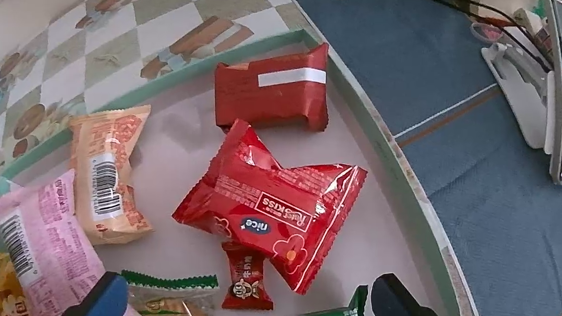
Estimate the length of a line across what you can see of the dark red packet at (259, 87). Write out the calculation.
True span ≈ 6.9 cm
Opposite edges: (214, 88), (326, 87)
Apparent span = sqrt((326 - 214)^2 + (88 - 87)^2) = 112 px
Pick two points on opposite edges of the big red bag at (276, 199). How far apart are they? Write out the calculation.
True span ≈ 7.9 cm
Opposite edges: (211, 160), (336, 235)
Apparent span = sqrt((336 - 211)^2 + (235 - 160)^2) = 146 px
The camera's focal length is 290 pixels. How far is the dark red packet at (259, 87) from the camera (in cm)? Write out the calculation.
Depth = focal length * true span / apparent span = 290 * 6.9 / 112 = 17.9 cm
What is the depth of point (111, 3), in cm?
28.6
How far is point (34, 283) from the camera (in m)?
0.112
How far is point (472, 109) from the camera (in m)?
0.178
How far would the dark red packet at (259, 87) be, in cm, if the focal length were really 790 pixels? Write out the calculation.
Depth = focal length * true span / apparent span = 790 * 6.9 / 112 = 48.7 cm
